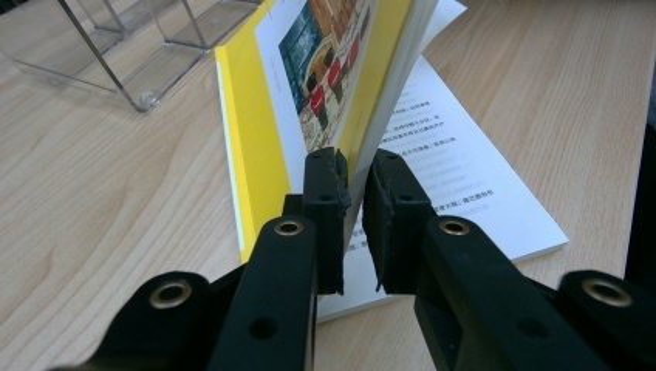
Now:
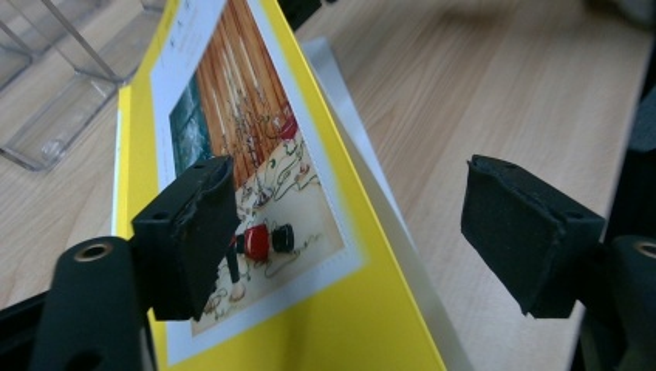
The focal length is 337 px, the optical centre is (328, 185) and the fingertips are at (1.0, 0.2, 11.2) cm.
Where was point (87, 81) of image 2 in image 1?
[174, 50]
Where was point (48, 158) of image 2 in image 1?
[146, 104]
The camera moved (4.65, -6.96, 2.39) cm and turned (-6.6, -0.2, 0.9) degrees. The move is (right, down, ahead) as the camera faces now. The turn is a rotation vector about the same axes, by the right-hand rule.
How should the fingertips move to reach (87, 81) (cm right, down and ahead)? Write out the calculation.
Match in image 1: (174, 50)
Lens distortion: small
With the camera's turn undone = (174, 50) rotated by (6.6, 0.2, -0.9) degrees = (164, 5)
Disparity in x = 164 - 87 = 77 px
Pixels from centre = 164 - 328 = -164 px
Depth = (focal length * move right - pixels from centre * move ahead) / disparity = (337 * 4.65 - (-164) * 2.39) / 77 = (1567.05 - (-391.96)) / 77 = 1959.01 / 77 = 25.4 cm
Right of the camera ~ -18.3 cm
Down from the camera ~ -8.0 cm
From the fingertips = (right, down, depth) - fingertips = (-18.3, -8.0, 25.4) - (1.0, 0.2, 11.2) = (-19.3, -8.2, 14.2) cm
If I closed now, would that point be between the fingertips? no
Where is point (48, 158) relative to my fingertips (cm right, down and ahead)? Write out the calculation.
Match in image 1: (146, 104)
Lens distortion: small
With the camera's turn undone = (146, 104) rotated by (6.6, 0.2, -0.9) degrees = (140, 65)
Disparity in y = 65 - 158 = -93 px
Pixels from centre = 65 - 185 = -120 px
Depth = (focal length * move down - pixels from centre * move ahead) / disparity = (337 * (-6.96) - (-120) * 2.39) / (-93) = (-2345.52 - (-286.8)) / (-93) = -2058.72 / (-93) = 22.1 cm
Right of the camera ~ -18.5 cm
Down from the camera ~ -1.8 cm
From the fingertips = (right, down, depth) - fingertips = (-18.5, -1.8, 22.1) - (1.0, 0.2, 11.2) = (-19.5, -2.0, 10.9) cm
If I closed now, would that point be between the fingertips? no
